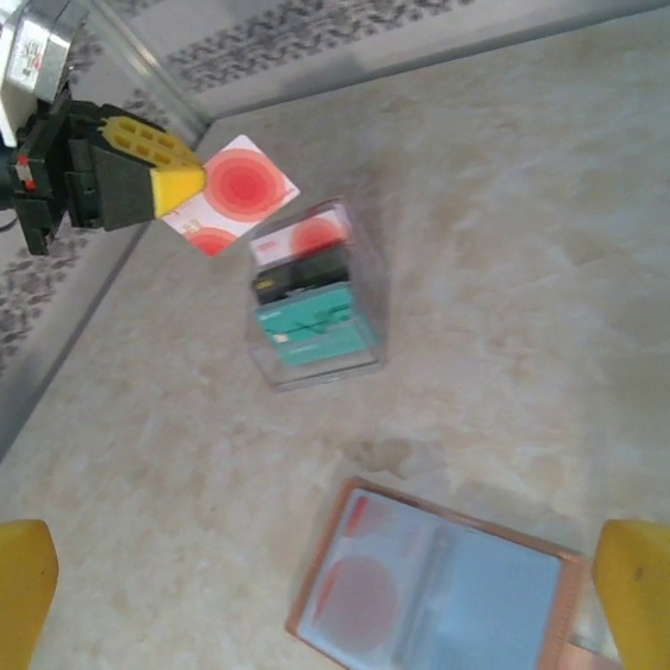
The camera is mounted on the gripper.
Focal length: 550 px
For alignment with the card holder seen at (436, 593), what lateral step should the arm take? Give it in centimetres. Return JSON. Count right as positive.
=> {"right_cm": 6.3}
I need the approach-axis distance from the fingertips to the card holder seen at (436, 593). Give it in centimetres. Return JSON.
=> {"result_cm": 14.5}
